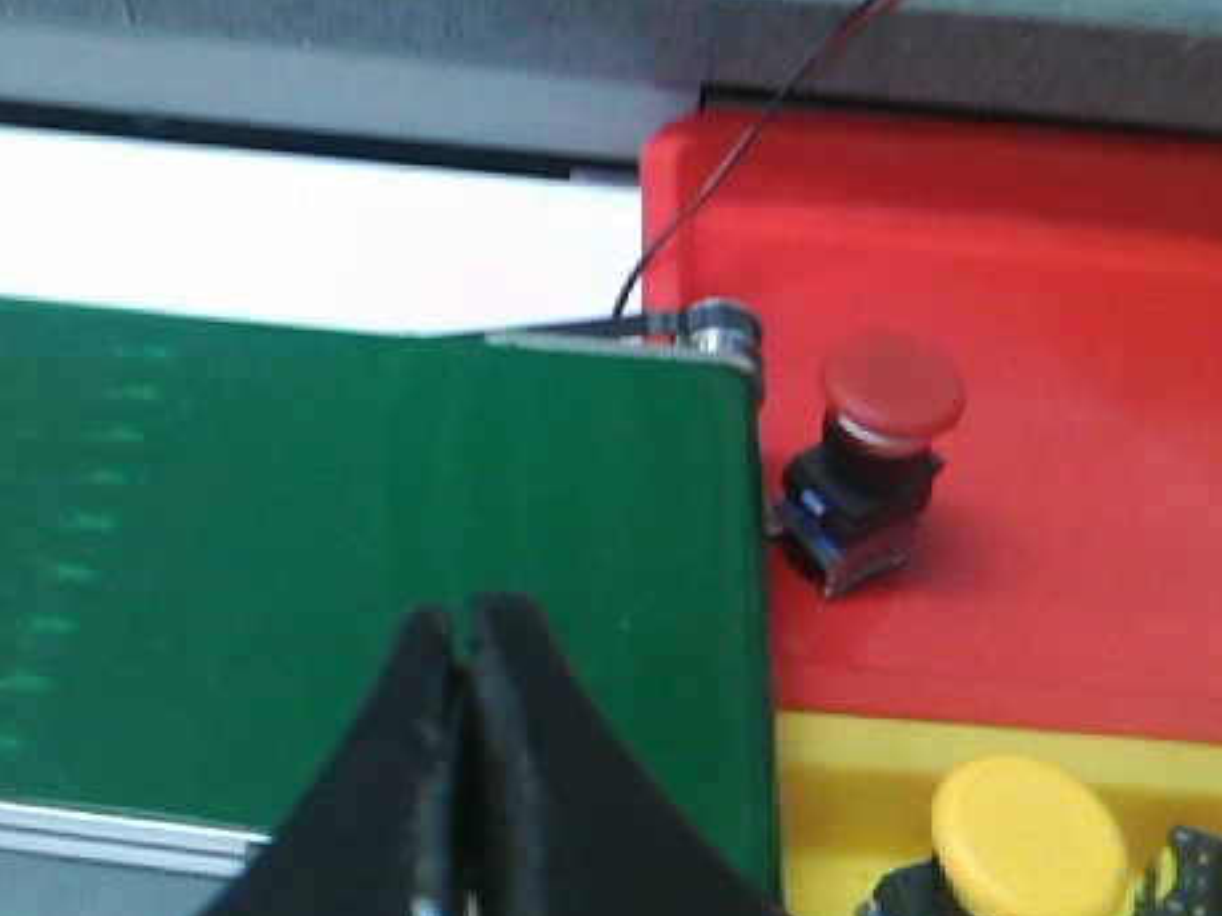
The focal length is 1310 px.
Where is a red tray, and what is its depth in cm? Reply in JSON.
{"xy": [1111, 576], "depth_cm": 40.7}
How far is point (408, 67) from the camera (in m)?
0.517
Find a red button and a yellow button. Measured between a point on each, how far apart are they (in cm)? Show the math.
Red button: pixel (893, 384), depth ≈ 35.7 cm
Yellow button: pixel (1028, 845), depth ≈ 26.6 cm
Offset in the image plane ≈ 9.0 cm
Depth offset = 35.7 - 26.6 = 9.1 cm
Total distance = √(offset in the image plane² + depth offset²) = √(9.0² + 9.1²) = 12.8 cm
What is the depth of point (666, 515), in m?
0.332
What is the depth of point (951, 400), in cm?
35.4
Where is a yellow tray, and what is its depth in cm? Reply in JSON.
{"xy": [863, 776], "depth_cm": 33.1}
